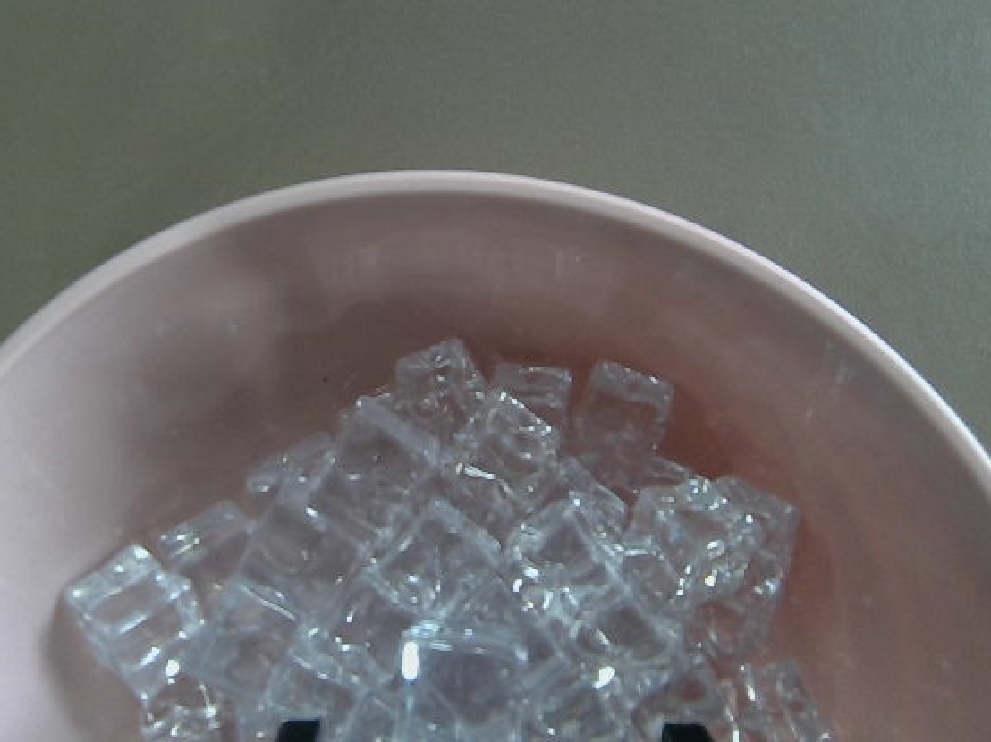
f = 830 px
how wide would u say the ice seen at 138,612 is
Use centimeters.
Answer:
Approximately 2.7 cm
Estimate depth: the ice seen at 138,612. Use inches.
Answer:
Approximately 7.4 in
